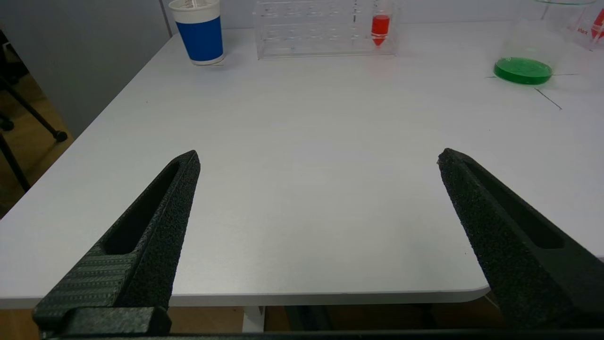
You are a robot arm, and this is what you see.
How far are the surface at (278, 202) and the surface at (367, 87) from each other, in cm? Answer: Approx. 24.4 cm
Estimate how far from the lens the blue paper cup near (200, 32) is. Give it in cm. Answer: Approx. 48.0 cm
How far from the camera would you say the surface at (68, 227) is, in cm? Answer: Approx. 26.8 cm
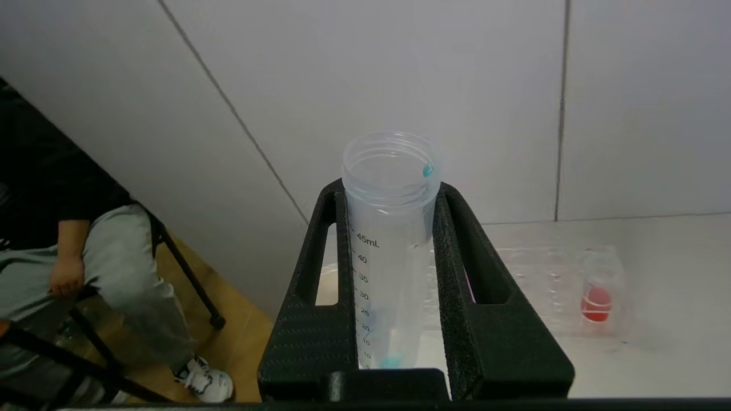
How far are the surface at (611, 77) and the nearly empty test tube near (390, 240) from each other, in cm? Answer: Approx. 37.0 cm
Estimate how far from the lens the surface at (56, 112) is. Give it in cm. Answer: Approx. 61.4 cm
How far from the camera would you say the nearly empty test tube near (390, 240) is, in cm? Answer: Approx. 12.1 cm
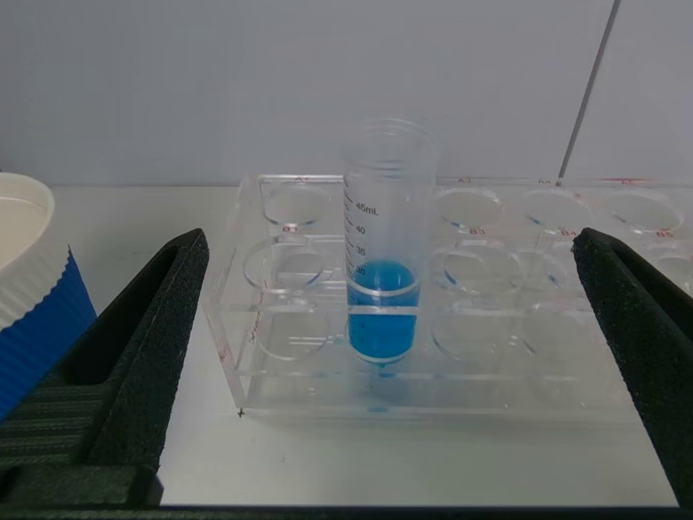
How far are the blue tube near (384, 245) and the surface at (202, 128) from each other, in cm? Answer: Approx. 21.3 cm
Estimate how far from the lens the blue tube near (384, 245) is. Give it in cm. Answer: Approx. 14.9 cm
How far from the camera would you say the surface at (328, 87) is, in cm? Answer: Approx. 28.7 cm
